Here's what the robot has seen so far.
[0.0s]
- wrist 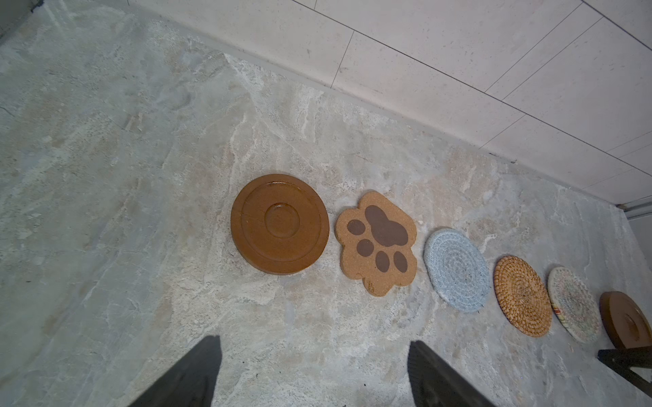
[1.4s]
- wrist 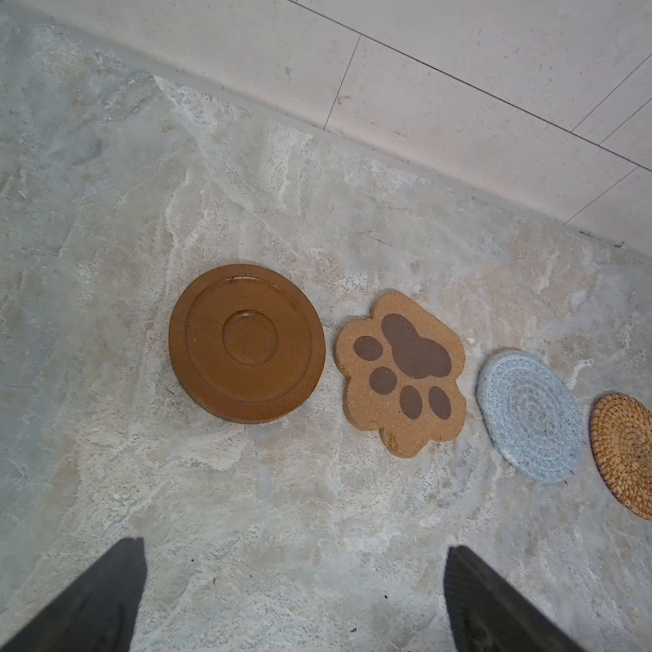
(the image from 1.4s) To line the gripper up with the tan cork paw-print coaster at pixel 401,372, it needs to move 8.0 centimetres right.
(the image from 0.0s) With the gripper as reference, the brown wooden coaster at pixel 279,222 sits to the left.
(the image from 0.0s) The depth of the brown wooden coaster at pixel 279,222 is 25.6 centimetres.
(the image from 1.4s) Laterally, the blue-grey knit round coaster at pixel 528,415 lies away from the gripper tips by 19.6 centimetres right.
